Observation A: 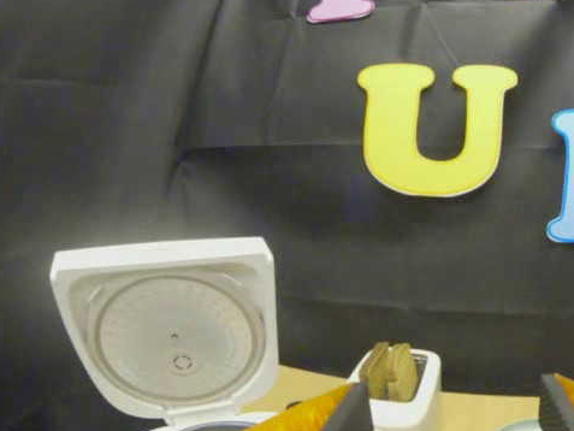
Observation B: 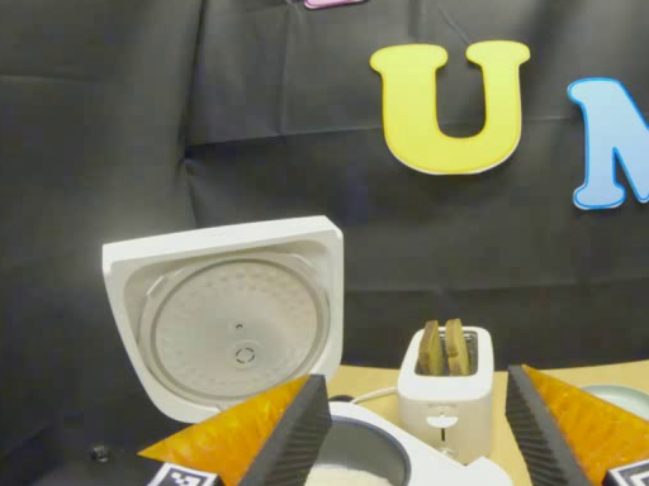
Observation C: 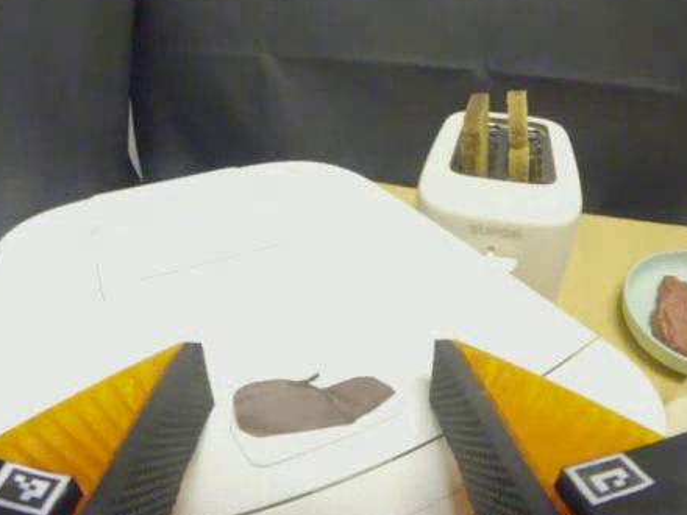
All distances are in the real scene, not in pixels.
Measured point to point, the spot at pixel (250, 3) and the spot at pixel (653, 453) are 85.9 cm apart.
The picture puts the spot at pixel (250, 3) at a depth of 72.2 cm.
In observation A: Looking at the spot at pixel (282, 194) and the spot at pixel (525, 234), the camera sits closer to the spot at pixel (525, 234).
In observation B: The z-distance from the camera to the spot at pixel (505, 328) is 85.0 cm.
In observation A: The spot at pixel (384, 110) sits 83.1 cm from the camera.
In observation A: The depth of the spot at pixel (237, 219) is 104.1 cm.
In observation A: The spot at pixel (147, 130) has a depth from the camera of 100.7 cm.
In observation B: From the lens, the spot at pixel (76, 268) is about 79.1 cm away.
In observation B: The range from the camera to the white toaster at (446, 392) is 51.1 cm.
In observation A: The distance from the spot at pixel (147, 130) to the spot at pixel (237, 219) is 38.2 cm.
